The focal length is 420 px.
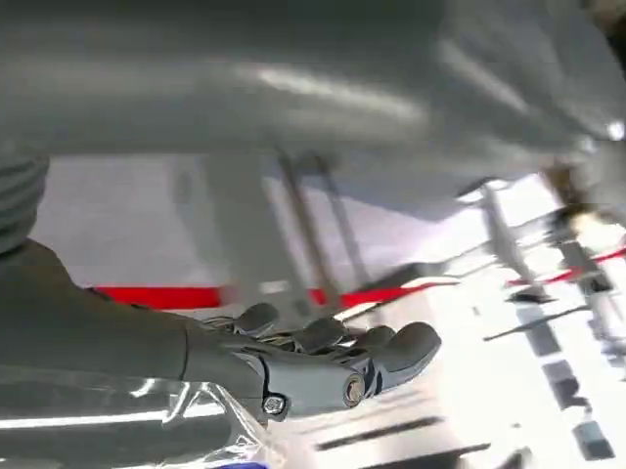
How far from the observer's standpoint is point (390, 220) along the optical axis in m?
3.312

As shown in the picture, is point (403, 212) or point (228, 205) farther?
point (403, 212)

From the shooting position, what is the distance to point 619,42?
55.3 cm

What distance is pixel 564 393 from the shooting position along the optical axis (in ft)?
13.928

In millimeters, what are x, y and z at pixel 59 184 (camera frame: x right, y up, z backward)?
(-1042, 207, -1723)

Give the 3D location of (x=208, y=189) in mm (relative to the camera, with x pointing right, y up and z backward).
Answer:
(-254, 111, -1033)

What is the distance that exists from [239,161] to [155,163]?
82.3cm

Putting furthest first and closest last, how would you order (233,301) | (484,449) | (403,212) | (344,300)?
(484,449) > (403,212) > (344,300) > (233,301)

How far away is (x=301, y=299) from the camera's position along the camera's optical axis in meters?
1.037

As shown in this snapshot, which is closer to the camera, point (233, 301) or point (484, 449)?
point (233, 301)

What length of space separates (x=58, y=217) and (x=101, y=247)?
397 millimetres

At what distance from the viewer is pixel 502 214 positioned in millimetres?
3092

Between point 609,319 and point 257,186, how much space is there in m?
1.263

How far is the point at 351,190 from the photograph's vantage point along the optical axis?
264.7cm

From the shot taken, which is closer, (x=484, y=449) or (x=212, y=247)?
(x=212, y=247)

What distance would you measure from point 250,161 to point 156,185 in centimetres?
95.1

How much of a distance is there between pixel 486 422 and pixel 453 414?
33.7cm

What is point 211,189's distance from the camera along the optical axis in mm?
1039

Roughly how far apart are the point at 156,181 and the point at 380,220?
1833mm

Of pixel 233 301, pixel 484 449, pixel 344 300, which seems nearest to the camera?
pixel 233 301

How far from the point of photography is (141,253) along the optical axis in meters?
2.501

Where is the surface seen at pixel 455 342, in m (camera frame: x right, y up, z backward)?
(1.600, -1.218, -4.748)

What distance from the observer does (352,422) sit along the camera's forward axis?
4.852 metres
